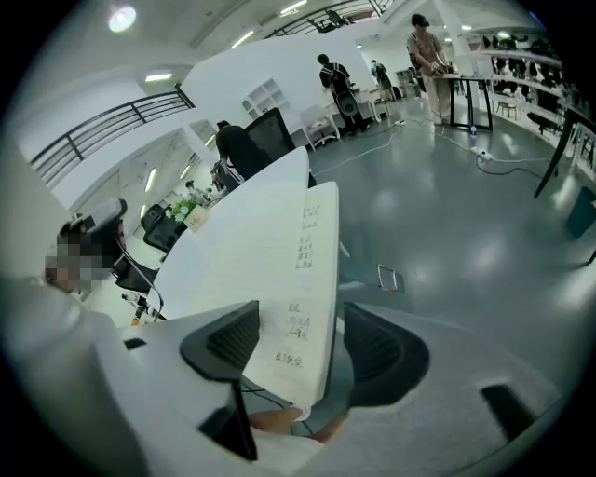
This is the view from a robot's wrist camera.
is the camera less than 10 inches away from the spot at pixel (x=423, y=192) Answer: No
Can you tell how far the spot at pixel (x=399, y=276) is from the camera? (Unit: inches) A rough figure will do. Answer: I'd say 28 inches.
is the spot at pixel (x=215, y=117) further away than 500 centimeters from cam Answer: No
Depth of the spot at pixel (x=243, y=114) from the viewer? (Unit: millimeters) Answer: Maybe 2629 millimeters.
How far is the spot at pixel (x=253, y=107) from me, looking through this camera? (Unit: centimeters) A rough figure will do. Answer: 249 centimeters from the camera.
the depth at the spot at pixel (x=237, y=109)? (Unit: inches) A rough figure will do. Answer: It's about 100 inches away.
